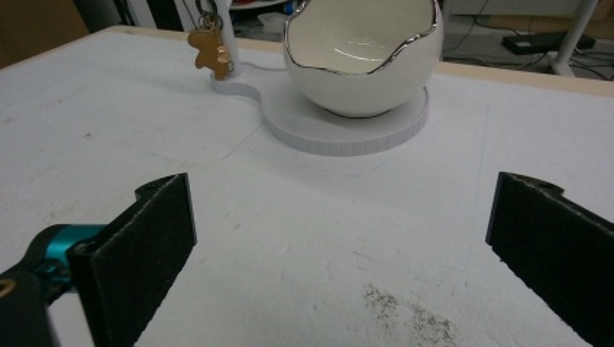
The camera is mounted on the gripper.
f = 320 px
1. How far away does the surface at (113,35) sit from the point where this was shot? Reply in plain English.
Roughly 56.8 cm.
2. Who's farther from the camera here, the gingerbread-man charm @ (212,48) or the surface at (217,194)? Reply in plain English.
The farther one is the gingerbread-man charm @ (212,48).
3. Is the distance from the camera to the surface at (432,155) smaller than the distance from the camera to the white eggshell-shaped bowl @ (362,55)?
yes
4. Quick check: how far is the white eggshell-shaped bowl @ (362,55) from the flat white stand @ (345,123)? Reply in plain English.
8.3 cm or so.
5. What's the distance from my viewpoint to the surface at (472,213)? Reply in plain English.
The depth is 21.6 cm.
6. between the surface at (384,162) and the surface at (107,323) which is further from camera
Reply in plain English.
The surface at (384,162), it's more distant.
7. Next, the distance between the gingerbread-man charm @ (212,48) and the surface at (432,155). Reply in plain English.
About 25.0 cm apart.
